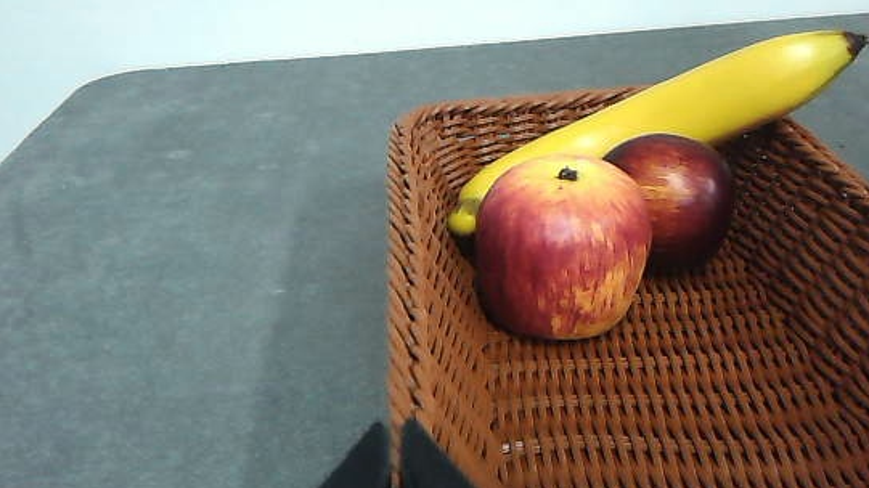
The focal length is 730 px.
After turning the printed photo 360 degrees, which side of the apple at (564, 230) is the banana on, right or left?
Answer:
right
To crop the apple out of this picture while leaving the banana in, which edge, left or right, should the crop come from?
Answer:
left
